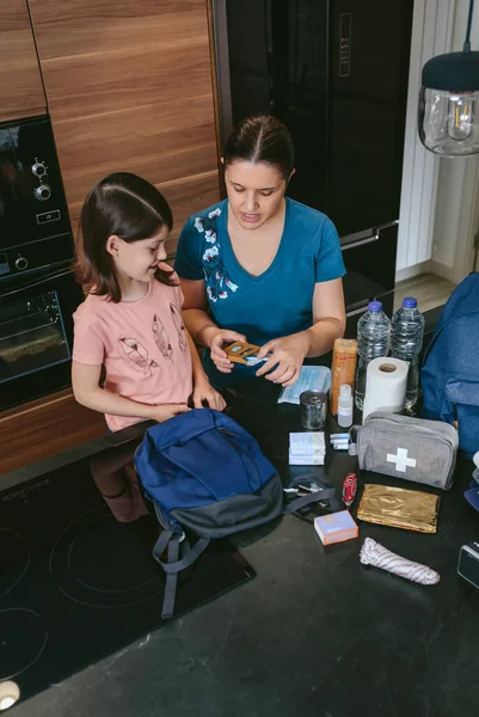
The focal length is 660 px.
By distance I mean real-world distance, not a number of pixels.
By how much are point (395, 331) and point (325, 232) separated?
33cm

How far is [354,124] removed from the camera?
2.78 meters

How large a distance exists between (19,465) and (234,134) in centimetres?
163

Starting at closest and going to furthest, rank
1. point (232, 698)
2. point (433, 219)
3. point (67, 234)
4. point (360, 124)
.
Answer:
1. point (232, 698)
2. point (67, 234)
3. point (360, 124)
4. point (433, 219)

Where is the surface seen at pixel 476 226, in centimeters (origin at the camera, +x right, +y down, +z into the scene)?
(135, -75, 377)

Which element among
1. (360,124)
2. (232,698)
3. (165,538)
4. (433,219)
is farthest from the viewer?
(433,219)

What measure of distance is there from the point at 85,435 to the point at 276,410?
1401 millimetres

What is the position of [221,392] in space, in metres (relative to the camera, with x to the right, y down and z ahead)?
(-0.04, 0.08, 1.59)

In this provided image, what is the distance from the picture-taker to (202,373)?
1635 millimetres

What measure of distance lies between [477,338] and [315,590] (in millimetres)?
590

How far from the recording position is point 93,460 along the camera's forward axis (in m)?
1.36

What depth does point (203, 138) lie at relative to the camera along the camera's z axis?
2.52 meters

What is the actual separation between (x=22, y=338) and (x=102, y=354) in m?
1.14

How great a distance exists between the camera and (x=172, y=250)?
8.57 feet

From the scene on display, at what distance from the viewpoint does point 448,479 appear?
1229 millimetres

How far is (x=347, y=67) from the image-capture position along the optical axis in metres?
2.64

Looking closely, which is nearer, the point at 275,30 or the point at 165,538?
the point at 165,538

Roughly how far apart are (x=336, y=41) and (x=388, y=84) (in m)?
0.35

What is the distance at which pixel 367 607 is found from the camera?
1.03 metres

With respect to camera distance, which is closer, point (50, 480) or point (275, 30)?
point (50, 480)

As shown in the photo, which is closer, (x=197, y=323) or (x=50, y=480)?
(x=50, y=480)

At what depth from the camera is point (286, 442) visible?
1.38m

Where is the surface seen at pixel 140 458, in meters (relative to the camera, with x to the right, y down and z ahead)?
(-0.18, 0.19, 1.23)
